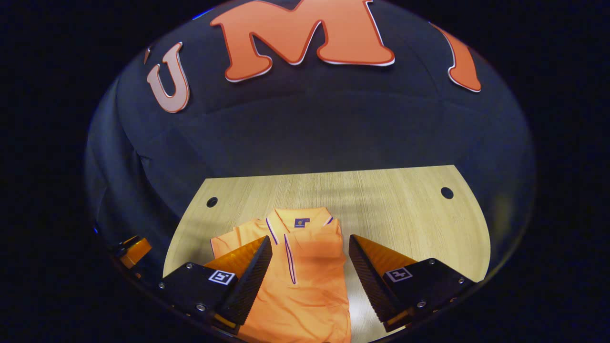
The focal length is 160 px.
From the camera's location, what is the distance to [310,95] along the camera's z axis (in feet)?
0.981

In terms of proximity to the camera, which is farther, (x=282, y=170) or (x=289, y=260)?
(x=282, y=170)

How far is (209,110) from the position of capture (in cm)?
33.6

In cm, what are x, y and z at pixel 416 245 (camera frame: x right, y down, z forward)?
(27.5, 19.7, 26.7)

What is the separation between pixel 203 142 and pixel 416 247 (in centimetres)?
73.6

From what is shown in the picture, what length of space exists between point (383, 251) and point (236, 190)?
542 millimetres

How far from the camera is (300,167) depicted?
525 millimetres

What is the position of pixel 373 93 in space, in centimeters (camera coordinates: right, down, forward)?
(14.9, -20.4, 26.7)

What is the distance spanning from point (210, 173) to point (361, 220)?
0.628m

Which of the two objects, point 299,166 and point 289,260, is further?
point 299,166

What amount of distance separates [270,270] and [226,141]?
44.4 cm

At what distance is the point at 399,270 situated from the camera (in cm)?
6.3

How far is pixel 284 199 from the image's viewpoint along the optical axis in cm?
47.3

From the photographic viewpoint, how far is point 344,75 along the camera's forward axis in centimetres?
24.2

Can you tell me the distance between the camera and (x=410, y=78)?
0.205 meters

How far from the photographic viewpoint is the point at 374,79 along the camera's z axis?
236 mm

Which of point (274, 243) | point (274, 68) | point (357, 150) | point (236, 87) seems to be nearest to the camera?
point (274, 68)

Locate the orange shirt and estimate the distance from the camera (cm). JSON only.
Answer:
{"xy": [305, 276], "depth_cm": 26.9}
